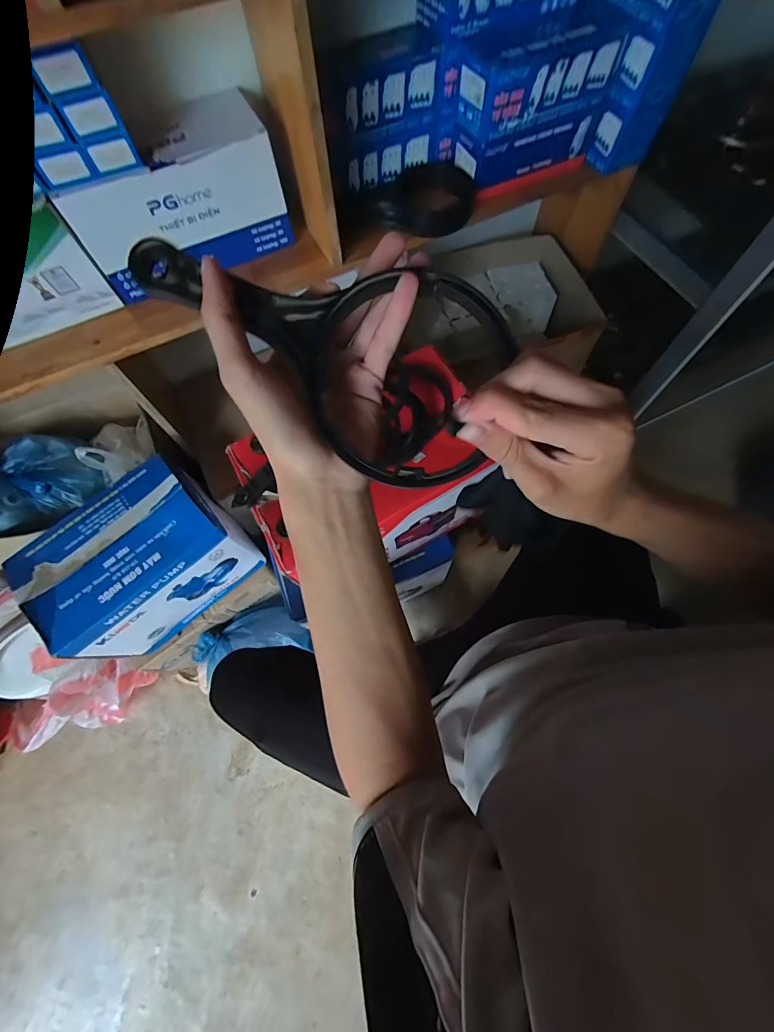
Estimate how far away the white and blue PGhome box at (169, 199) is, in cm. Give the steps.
Endpoints: (60, 216), (269, 136)
Actual size ≈ 32.9 cm
Size in pixels = sqrt((269 - 60)^2 + (216 - 136)^2) = 224 px
Focal length ≈ 400 px
Distance from the camera = focal length * actual size / size in pixels = 400 * 32.9 / 224 = 58.8 cm
